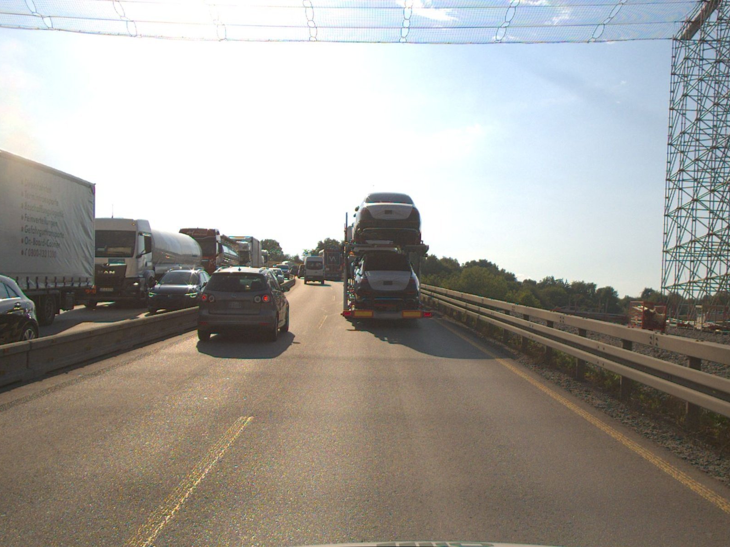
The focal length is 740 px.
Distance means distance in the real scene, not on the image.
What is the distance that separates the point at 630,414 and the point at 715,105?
1234 inches

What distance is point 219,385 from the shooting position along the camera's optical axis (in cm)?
1019

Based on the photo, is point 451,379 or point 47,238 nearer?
point 451,379

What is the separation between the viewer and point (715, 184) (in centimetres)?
3441

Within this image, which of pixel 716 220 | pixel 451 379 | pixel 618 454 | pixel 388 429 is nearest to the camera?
pixel 618 454

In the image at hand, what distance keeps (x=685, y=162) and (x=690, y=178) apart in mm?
826

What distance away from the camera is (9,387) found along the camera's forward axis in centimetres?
970

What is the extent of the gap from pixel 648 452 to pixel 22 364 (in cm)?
821

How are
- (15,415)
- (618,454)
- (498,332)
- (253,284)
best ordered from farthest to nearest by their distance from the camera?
(498,332)
(253,284)
(15,415)
(618,454)

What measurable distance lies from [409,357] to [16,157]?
1069 cm

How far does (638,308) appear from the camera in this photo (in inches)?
997

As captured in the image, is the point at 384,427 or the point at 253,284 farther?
the point at 253,284

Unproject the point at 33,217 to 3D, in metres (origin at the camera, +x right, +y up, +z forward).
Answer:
(-8.25, 1.33, 18.71)

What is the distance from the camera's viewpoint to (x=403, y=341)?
16939 mm

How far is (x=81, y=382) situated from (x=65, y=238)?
37.8 ft

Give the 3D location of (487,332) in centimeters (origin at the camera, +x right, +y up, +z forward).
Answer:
(310, -143, 1860)

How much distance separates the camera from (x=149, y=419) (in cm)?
773

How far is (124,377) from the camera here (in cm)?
1080

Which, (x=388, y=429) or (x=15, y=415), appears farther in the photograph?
(x=15, y=415)

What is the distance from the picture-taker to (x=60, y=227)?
20294 mm

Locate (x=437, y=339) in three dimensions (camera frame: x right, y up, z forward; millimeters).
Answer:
(1705, -1488, 17328)

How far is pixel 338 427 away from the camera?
742cm

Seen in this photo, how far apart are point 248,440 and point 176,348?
27.7 ft
